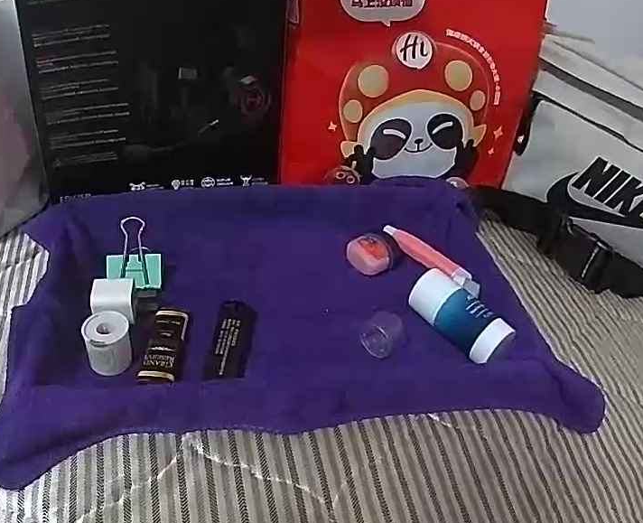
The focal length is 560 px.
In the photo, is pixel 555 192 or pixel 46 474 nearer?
pixel 46 474

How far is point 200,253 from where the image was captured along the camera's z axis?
0.435 m

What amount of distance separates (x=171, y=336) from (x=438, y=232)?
0.252 meters

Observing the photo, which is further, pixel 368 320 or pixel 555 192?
pixel 555 192

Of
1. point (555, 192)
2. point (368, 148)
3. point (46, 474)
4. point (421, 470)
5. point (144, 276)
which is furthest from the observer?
point (555, 192)

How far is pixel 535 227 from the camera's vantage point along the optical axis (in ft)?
1.743

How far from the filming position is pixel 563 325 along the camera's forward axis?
0.439 metres

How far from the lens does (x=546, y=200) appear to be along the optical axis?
0.540m

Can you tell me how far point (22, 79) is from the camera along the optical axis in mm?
404

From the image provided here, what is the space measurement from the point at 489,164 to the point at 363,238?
190 mm

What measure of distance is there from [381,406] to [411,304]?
0.096 meters

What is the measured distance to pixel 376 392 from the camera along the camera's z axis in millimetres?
316

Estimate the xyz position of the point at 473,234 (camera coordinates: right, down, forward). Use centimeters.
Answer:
(12.8, -2.6, 45.4)

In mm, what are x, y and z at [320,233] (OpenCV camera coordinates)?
(-1, -24, 470)

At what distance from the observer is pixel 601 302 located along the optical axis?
0.478 meters

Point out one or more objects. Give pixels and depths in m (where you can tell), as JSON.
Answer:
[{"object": "black-and-gold printed tube", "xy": [163, 344], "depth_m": 0.341}, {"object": "black rectangular stick", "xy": [230, 340], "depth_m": 0.351}, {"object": "coral-pink slim pen-shaped tube", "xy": [423, 256]}, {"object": "blue-and-white cylindrical bottle", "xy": [459, 317], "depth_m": 0.371}, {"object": "purple terry-cloth towel", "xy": [292, 290], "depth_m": 0.413}, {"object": "pink round lidded pot", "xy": [372, 253], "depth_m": 0.432}]

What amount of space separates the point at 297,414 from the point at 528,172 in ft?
1.233

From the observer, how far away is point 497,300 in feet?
1.334
